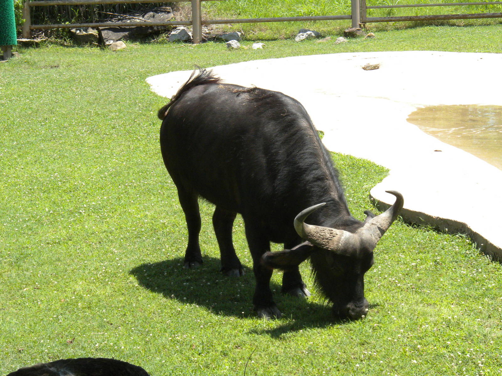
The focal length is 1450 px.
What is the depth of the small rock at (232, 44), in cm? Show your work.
Opposite edges: (225, 43), (240, 44)
Real size ≈ 23.1 cm
Apparent size = √((240 − 225)² + (44 − 43)²) = 15 px
Depth = focal length × real size / apparent size = 1450 × 23.1 / 15 = 2233.0 cm
